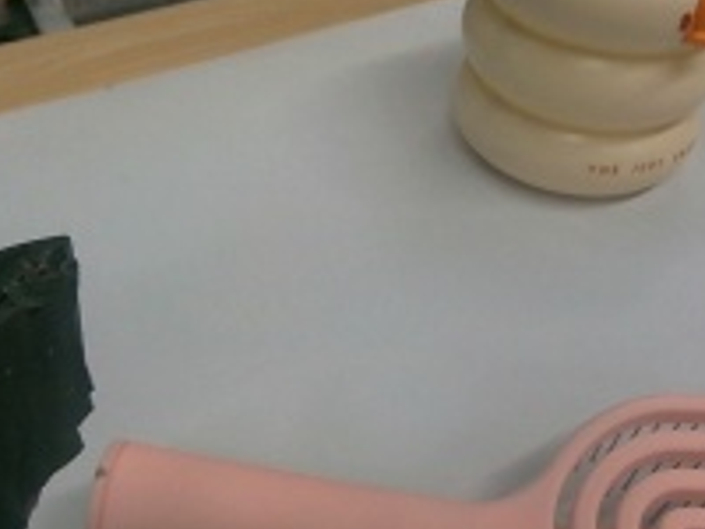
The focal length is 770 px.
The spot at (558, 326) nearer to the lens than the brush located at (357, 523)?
No
